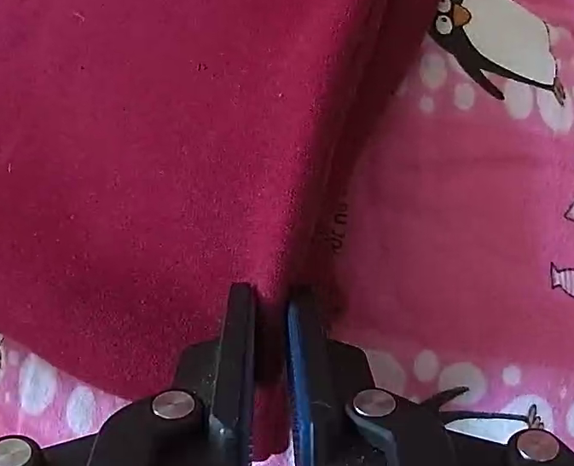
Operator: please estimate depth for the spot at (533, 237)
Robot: Approximately 148 mm.
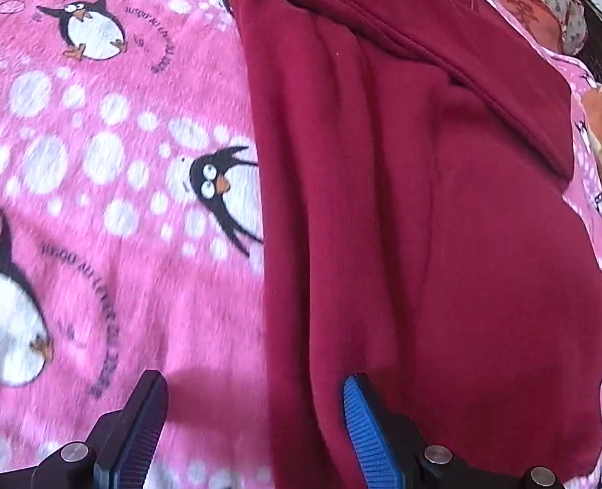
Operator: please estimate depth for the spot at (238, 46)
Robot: Approximately 192 mm.
